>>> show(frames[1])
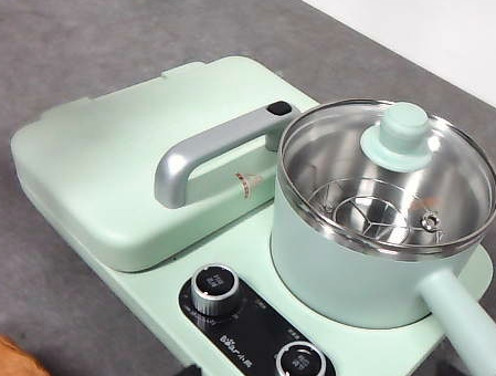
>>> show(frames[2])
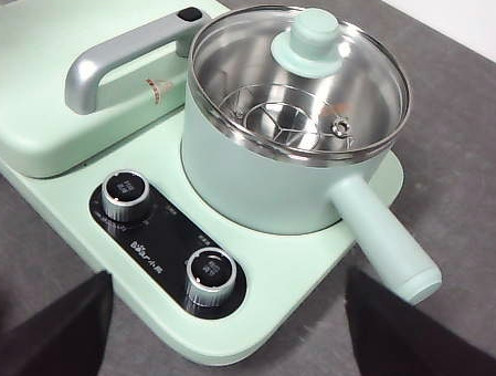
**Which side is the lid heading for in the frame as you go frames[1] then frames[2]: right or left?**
Left

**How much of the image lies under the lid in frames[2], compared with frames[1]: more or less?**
More

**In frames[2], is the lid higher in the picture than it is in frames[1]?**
Yes

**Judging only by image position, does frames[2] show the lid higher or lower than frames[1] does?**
Higher

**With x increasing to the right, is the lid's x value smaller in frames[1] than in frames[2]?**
No

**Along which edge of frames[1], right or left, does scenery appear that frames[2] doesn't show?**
Left

